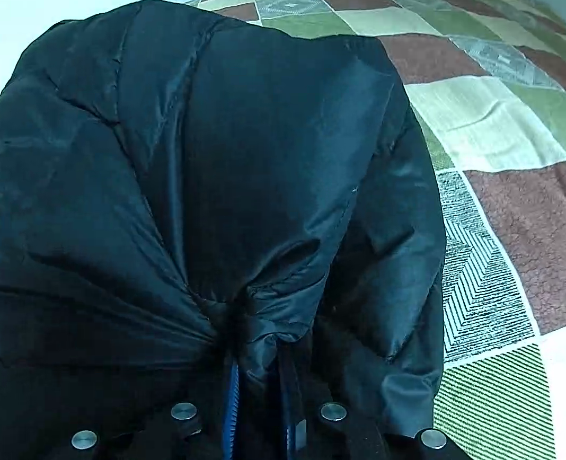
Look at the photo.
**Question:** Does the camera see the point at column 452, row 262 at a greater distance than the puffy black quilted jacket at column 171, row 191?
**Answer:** Yes.

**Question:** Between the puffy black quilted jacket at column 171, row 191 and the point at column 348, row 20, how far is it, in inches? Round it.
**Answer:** 14in.

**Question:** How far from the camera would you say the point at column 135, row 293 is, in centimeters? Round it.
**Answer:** 11cm.

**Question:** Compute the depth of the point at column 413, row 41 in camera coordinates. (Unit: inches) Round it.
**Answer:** 11in.

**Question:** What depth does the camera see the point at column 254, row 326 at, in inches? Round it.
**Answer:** 4in.

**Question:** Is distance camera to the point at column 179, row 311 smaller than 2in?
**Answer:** No.

